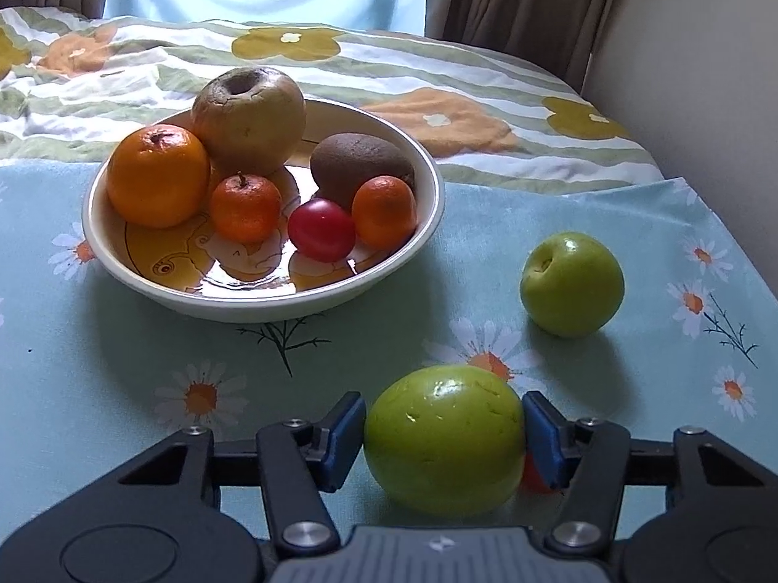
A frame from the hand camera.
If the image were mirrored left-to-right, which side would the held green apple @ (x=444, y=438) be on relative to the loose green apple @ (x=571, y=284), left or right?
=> Right.
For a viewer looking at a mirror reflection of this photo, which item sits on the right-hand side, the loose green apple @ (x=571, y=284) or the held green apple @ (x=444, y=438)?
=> The held green apple.
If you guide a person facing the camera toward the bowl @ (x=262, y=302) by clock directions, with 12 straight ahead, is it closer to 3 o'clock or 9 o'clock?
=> 3 o'clock.
